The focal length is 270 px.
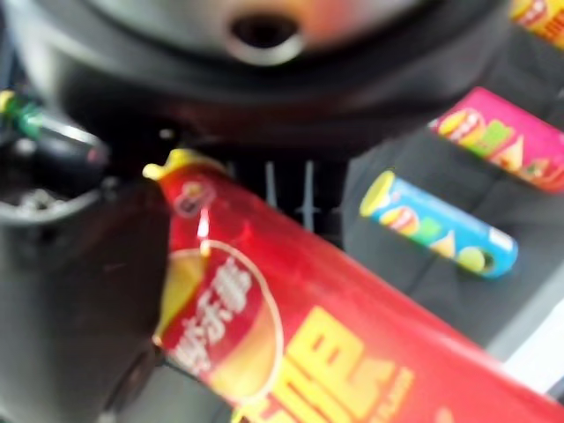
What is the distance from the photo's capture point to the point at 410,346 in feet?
0.235

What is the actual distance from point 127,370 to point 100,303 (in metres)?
0.026

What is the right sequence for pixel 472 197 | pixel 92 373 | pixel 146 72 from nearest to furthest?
pixel 146 72 < pixel 92 373 < pixel 472 197

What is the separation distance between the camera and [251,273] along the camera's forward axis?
0.252 ft

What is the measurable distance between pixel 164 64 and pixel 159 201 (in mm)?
32

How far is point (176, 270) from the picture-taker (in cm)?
8.0

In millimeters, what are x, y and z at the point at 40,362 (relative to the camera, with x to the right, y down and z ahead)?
(-55, 33, 60)

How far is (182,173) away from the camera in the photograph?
85mm

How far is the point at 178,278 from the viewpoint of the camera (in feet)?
0.262

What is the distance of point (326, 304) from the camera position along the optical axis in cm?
7.5

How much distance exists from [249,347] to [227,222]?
0.120ft

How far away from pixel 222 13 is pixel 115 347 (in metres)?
0.080

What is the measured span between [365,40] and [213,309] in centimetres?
7.5

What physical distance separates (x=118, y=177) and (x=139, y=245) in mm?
18

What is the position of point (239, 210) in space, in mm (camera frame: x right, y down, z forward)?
(-13, -3, 81)

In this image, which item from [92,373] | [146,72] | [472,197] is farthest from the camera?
[472,197]

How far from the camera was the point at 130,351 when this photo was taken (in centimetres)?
7.4

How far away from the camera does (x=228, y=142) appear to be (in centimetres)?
6.5

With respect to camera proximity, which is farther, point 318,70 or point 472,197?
point 472,197

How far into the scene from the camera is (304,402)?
0.071 meters

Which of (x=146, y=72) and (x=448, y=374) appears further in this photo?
(x=448, y=374)

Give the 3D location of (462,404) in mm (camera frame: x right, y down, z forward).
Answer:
(46, 47, 68)

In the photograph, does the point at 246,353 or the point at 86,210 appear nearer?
the point at 86,210
